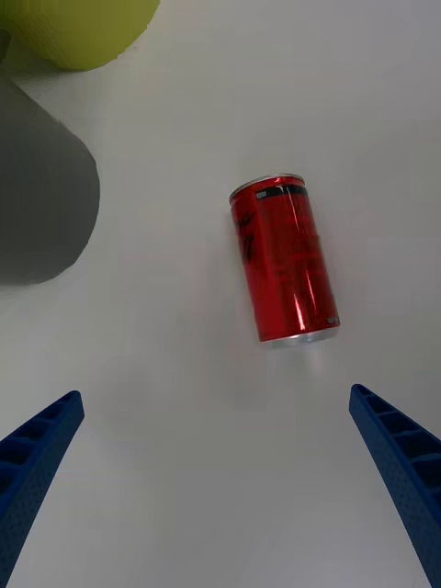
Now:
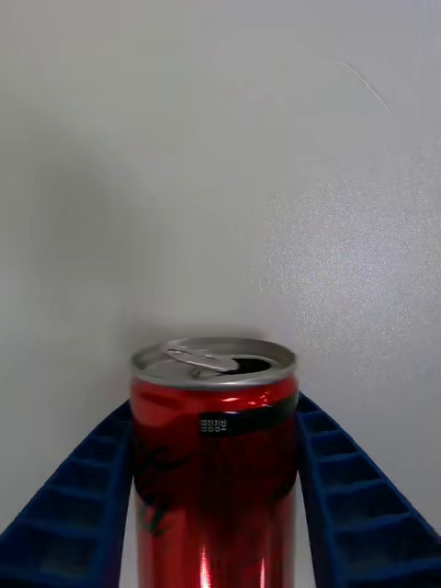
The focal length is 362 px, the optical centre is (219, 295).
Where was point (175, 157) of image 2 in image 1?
[239, 125]
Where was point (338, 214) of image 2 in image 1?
[322, 122]
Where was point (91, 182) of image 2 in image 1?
[203, 148]
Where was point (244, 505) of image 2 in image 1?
[286, 226]
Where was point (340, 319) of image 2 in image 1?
[336, 171]
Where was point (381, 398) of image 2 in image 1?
[370, 205]
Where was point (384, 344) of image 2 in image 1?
[363, 176]
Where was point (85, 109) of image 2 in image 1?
[196, 119]
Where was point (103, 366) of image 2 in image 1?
[222, 231]
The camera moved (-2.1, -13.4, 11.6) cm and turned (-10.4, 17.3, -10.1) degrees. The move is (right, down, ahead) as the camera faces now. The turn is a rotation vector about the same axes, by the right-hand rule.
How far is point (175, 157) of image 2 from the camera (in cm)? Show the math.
In image 1: (239, 125)
Lens distortion: small
Corrected for the turn = (239, 125) rotated by (10.4, -17.3, 10.1) degrees = (165, 29)
Shift in y = 29 - 157 = -128 px
Pixels from centre = 29 - 295 = -266 px
Depth = (focal length * move down - pixels from centre * move ahead) / shift = (362 * (-13.4) - (-266) * 11.6) / (-128) = (-4850.8 - (-3085.6)) / (-128) = -1765.2 / (-128) = 13.8 cm
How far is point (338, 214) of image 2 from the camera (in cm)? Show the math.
In image 1: (322, 122)
Lens distortion: small
Corrected for the turn = (322, 122) rotated by (10.4, -17.3, 10.1) degrees = (251, 58)
Shift in y = 58 - 214 = -156 px
Pixels from centre = 58 - 295 = -237 px
Depth = (focal length * move down - pixels from centre * move ahead) / shift = (362 * (-13.4) - (-237) * 11.6) / (-156) = (-4850.8 - (-2749.2)) / (-156) = -2101.6 / (-156) = 13.5 cm
